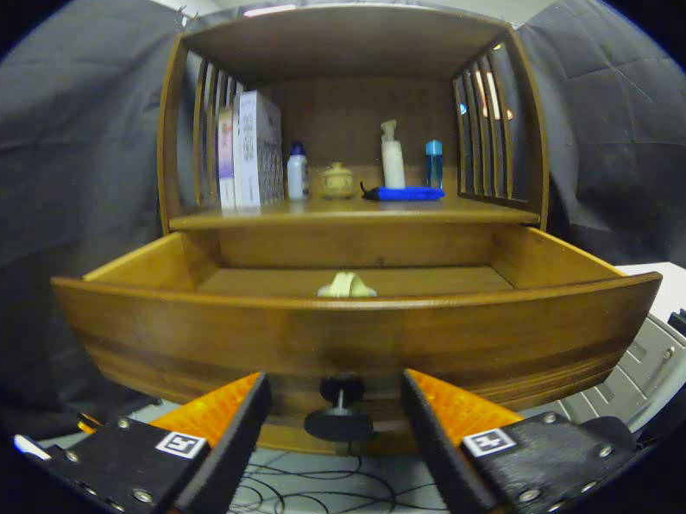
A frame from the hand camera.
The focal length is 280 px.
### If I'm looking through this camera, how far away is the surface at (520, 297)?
139 millimetres

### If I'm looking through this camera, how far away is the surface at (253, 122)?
429 millimetres

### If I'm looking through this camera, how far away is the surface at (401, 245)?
469 millimetres

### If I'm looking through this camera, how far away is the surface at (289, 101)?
600 millimetres

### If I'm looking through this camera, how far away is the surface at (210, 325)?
158 millimetres

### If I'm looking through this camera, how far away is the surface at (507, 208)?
395 millimetres

